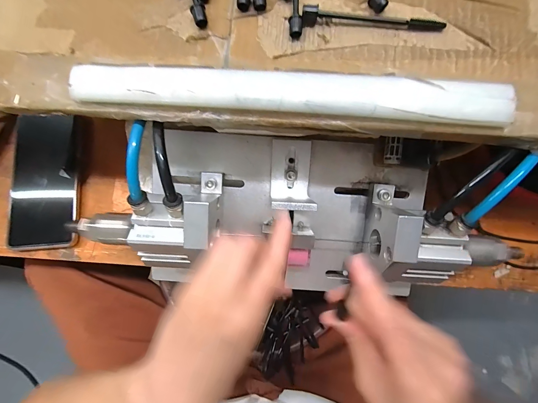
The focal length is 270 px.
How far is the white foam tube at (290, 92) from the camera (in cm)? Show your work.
Edge pixels: (70, 78), (515, 106)
Real size: about 29.8 cm
Size in pixels = sqrt((515 - 70)^2 + (106 - 78)^2) = 446 px
Distance from the camera = focal length * real size / size in pixels = 270 * 29.8 / 446 = 18.0 cm
